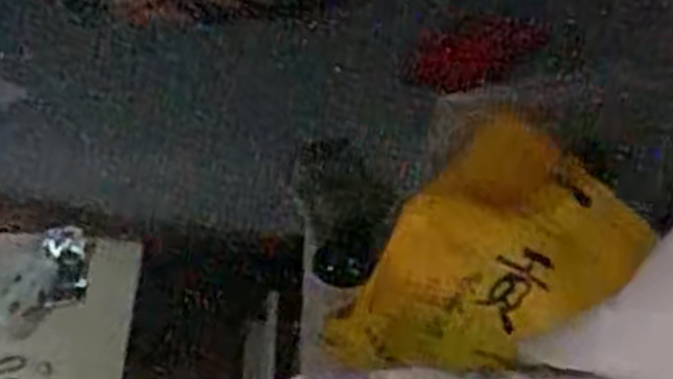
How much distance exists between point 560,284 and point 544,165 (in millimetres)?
141

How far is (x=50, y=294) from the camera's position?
4.753 ft

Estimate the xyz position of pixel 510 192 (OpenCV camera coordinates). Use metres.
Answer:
(0.182, 0.004, 1.018)

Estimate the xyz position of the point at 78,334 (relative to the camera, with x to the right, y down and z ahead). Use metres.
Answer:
(-0.375, 0.213, 1.437)

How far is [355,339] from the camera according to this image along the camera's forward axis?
1130mm

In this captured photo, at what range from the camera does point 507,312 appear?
1.06 metres

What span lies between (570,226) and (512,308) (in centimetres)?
11.5

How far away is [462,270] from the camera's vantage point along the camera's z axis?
107.8 cm

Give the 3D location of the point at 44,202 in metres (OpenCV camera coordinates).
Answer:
(-0.428, 0.021, 1.464)

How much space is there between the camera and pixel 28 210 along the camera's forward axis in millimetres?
1476

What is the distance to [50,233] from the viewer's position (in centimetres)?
148.1

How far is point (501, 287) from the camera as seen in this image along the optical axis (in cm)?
106.4

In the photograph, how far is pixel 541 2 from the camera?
1.463ft

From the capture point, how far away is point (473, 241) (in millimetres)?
1066

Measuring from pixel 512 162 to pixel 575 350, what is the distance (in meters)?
0.32
